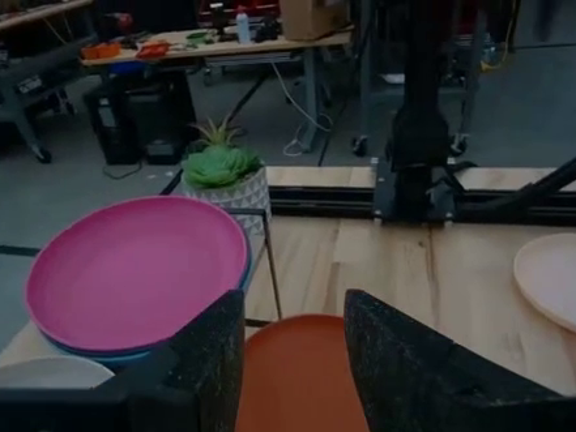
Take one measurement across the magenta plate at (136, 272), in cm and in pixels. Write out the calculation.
True size ~ 19.0 cm
Edge pixels: (35, 322), (236, 222)
Size in pixels = sqrt((236 - 35)**2 + (322 - 222)**2) = 225 px
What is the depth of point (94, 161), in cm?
353.1
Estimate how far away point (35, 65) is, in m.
3.580
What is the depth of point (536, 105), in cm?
319.1
